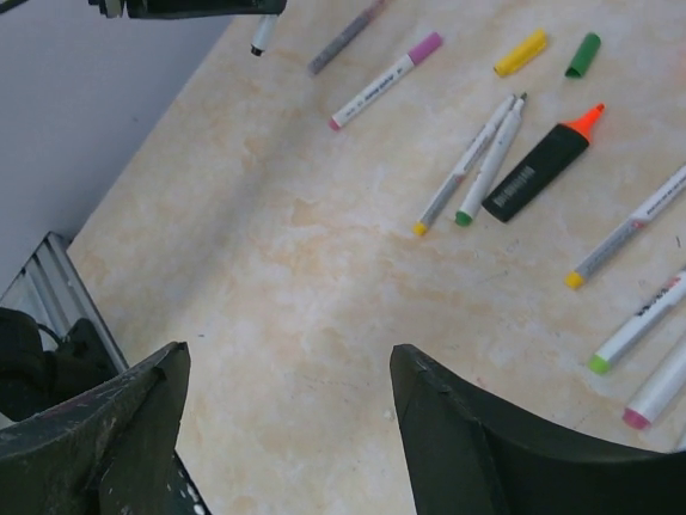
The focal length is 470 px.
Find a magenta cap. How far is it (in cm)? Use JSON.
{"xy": [418, 53], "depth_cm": 41.6}
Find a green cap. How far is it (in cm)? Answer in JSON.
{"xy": [586, 53], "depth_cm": 33.2}
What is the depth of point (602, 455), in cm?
6.4
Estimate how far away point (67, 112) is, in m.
0.629
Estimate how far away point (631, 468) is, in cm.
4.5
